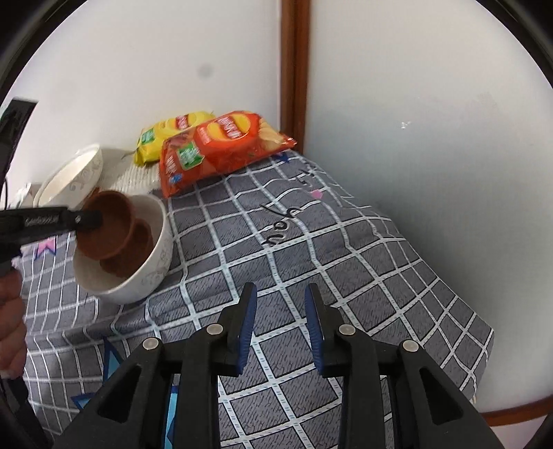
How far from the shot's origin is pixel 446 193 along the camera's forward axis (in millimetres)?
231

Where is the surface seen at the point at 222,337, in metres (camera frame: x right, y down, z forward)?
(-0.022, 0.039, 0.072)

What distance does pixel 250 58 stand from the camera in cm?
36.2

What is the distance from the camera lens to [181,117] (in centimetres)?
34.5

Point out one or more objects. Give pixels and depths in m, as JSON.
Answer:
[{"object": "white bowl", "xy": [145, 279], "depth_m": 0.149}, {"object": "held brown bowl", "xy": [107, 228], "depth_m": 0.163}]

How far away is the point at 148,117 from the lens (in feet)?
1.175

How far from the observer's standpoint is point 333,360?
6.6 cm

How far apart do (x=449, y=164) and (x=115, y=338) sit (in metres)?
0.441

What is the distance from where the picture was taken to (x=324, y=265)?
0.682 feet

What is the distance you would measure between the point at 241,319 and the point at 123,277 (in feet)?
0.573

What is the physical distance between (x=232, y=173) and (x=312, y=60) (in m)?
0.331

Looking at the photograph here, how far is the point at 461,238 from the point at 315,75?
43.0 cm

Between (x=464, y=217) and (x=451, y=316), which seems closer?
(x=451, y=316)

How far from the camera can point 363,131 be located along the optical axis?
33.6cm

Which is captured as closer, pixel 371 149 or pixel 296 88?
pixel 371 149

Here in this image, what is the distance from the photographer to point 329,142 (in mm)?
439

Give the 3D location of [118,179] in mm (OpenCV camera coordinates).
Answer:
(-314, -108, 314)

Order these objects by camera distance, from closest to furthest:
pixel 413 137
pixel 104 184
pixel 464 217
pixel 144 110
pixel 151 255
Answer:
pixel 151 255 → pixel 464 217 → pixel 413 137 → pixel 104 184 → pixel 144 110
